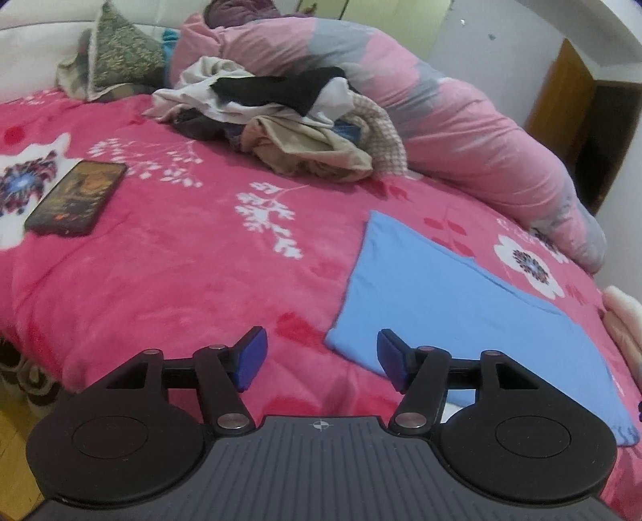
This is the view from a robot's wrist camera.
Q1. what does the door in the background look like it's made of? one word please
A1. wood

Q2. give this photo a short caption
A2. gripper facing a messy pink bed

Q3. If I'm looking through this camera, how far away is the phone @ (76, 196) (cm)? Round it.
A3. 23 centimetres

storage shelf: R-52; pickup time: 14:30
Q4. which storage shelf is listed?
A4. the storage shelf listed is R-52.

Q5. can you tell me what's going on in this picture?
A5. a dark gripper is held in front of a bed that has a pink floral cover, a flat blue cloth, a phone, a pile of clothes and a bunched-up quilt on it.

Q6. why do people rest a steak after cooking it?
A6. so it keeps its juices

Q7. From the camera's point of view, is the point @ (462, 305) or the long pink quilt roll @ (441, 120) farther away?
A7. the long pink quilt roll

